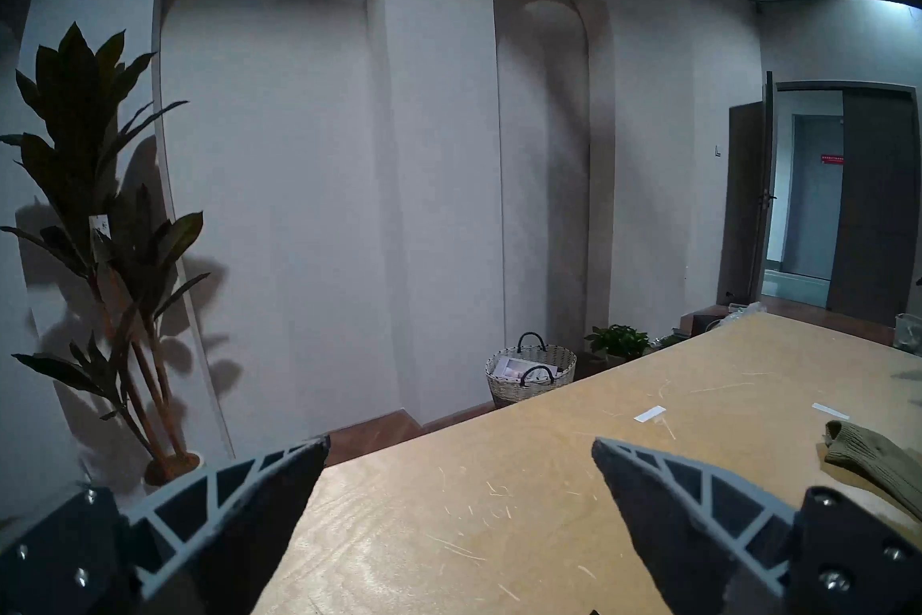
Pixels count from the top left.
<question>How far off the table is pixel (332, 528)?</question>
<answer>0 mm</answer>
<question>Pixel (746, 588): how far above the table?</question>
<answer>163 mm</answer>
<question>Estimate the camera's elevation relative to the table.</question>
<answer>223 mm</answer>
